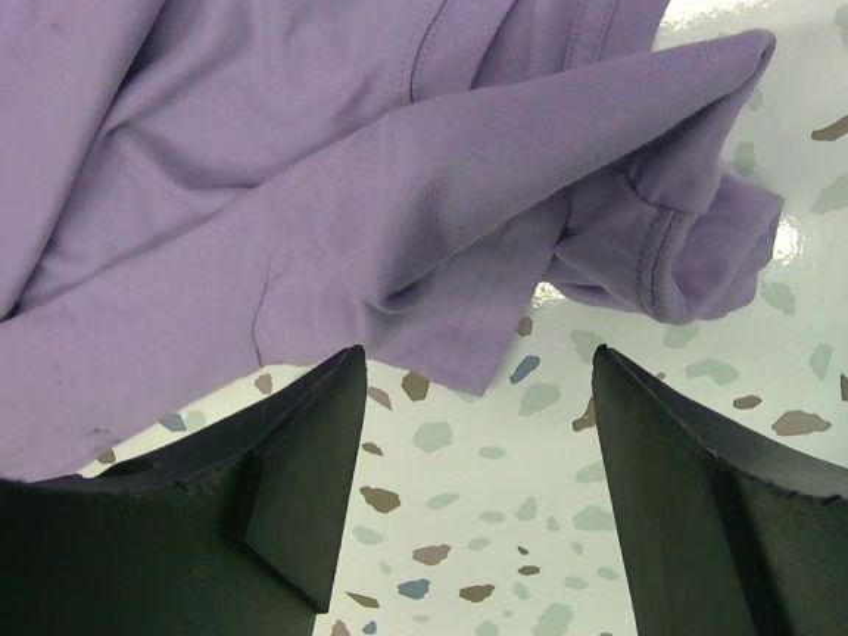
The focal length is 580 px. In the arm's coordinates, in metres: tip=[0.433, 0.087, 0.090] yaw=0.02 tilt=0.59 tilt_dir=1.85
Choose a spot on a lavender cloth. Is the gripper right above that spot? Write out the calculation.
Lavender cloth: pixel (351, 146)
Spot straight below the gripper: (512, 281)
Offset right in the picture: about -0.058 m
Offset up in the picture: about 0.049 m
Picture right, in the arm's axes = (cos(yaw), sin(yaw)) = (cos(0.02), sin(0.02)) = (1.000, 0.020)
Picture up, in the arm's axes = (-sin(yaw), cos(yaw)) = (-0.020, 1.000)
Move = offset right * picture right + offset up * picture up = -0.058 * (1.000, 0.020) + 0.049 * (-0.020, 1.000) = (-0.059, 0.048) m
Target = tip + move = (0.433, 0.087) + (-0.059, 0.048) = (0.374, 0.135) m
Distance to move = sqrt((-0.059)^2 + 0.048^2) = 0.076 m
Lined up (within 0.02 m)? 0.076 >= 0.02, so no
